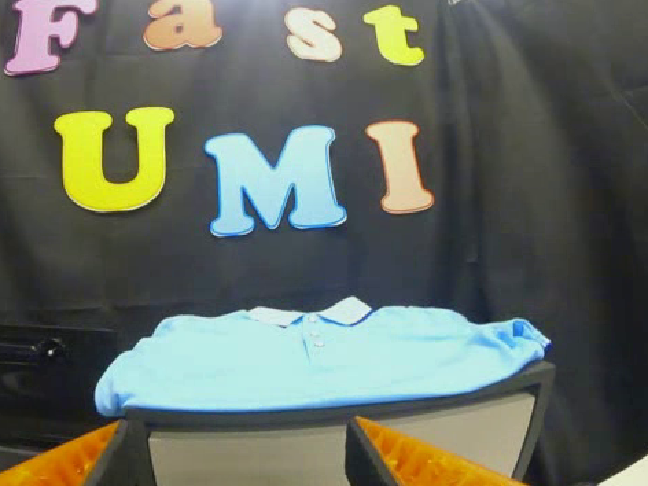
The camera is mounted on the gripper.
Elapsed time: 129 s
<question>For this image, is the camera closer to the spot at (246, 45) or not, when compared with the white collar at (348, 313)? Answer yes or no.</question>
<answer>No.</answer>
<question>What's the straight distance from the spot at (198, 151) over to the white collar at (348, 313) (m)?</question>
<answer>0.781 m.</answer>
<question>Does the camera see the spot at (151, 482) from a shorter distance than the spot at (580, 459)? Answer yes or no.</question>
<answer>Yes.</answer>
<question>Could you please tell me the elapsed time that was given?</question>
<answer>The elapsed time given is 129 s.</answer>
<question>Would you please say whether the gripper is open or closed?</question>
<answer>The gripper is open.</answer>
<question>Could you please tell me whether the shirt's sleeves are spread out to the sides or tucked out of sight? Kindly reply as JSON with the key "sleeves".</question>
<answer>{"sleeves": "spread out to the sides"}</answer>
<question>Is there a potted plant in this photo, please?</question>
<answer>No, there isn't.</answer>
